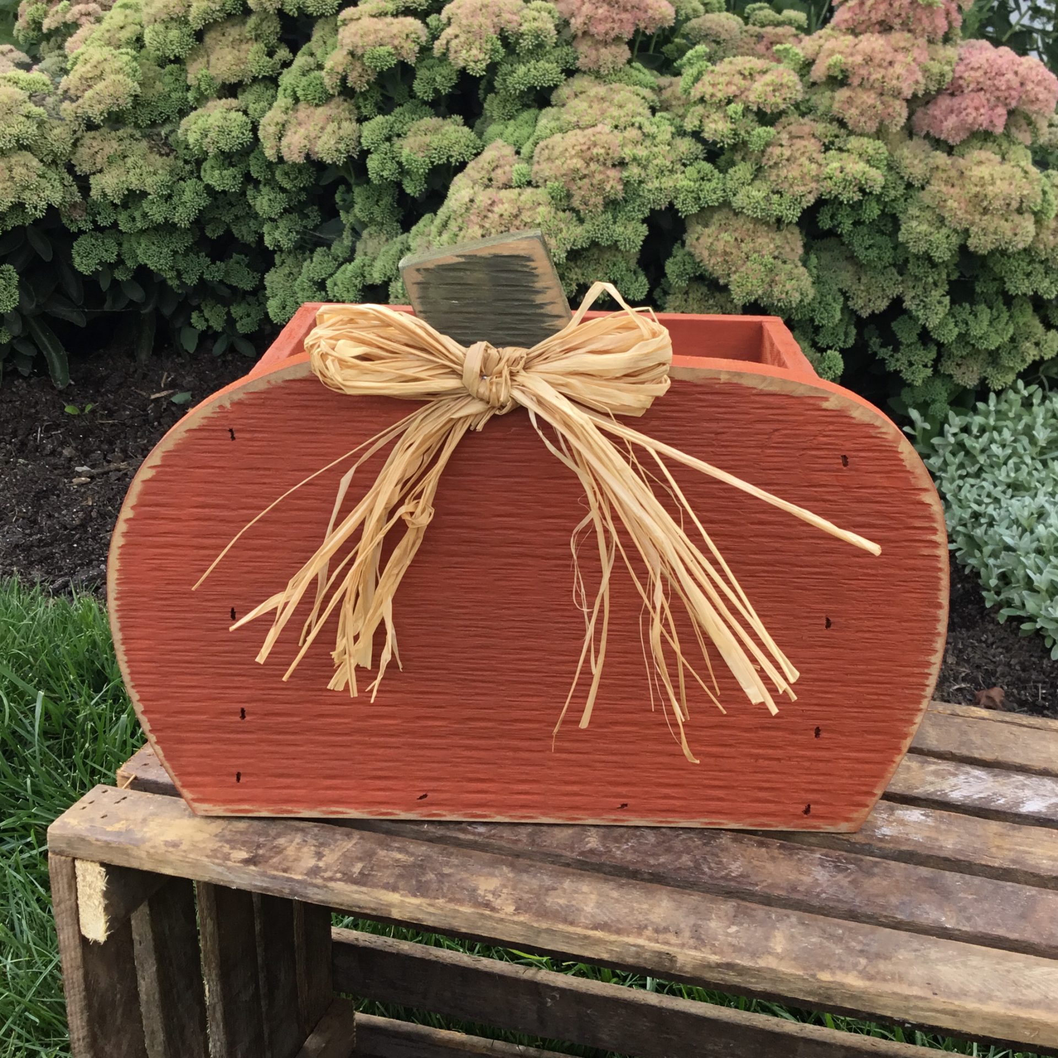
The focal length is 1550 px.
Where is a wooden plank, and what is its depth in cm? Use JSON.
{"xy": [489, 290], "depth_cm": 65.0}
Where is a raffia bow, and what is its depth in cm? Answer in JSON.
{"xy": [582, 441], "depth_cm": 63.6}
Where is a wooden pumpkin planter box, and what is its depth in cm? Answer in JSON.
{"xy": [533, 616], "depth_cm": 69.9}
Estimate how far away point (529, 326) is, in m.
0.655
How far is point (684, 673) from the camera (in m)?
0.706
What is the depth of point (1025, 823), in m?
0.765
